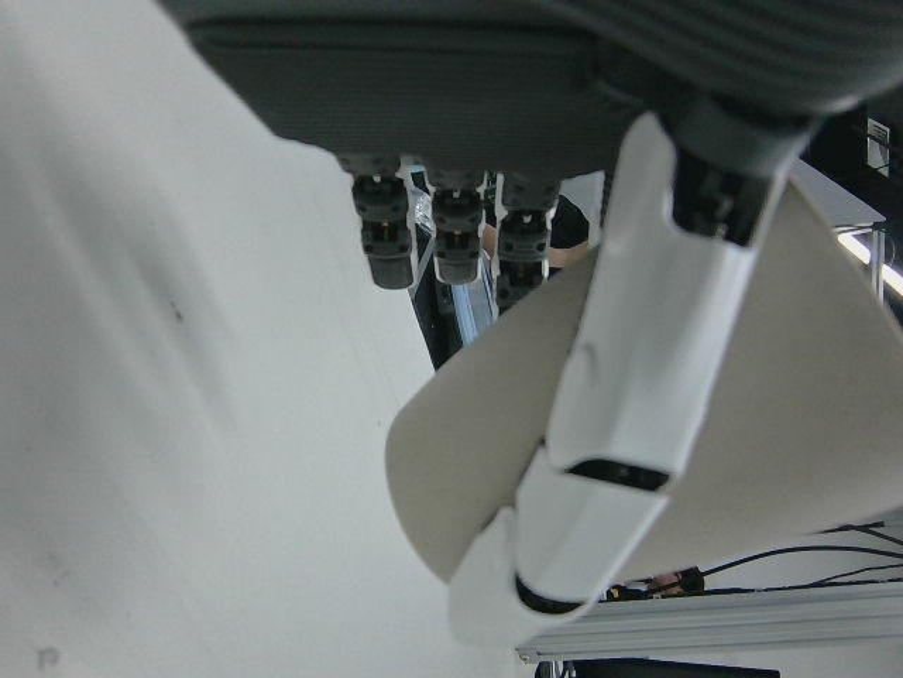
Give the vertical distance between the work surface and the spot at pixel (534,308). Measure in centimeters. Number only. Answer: 17.1
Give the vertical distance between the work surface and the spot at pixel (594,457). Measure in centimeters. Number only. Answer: 17.9
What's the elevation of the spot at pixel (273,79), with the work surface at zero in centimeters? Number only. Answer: 14.9
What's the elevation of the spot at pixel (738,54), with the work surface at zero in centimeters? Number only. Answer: 19.9
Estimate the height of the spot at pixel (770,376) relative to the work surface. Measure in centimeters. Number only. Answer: 20.3
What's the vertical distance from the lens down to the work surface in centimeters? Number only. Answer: 18.5
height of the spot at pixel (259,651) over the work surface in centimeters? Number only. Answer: 0.0
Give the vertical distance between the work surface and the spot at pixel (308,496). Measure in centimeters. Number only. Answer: 0.0
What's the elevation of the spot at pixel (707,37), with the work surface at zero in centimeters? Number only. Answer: 19.6
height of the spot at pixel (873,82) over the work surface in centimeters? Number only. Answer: 21.0
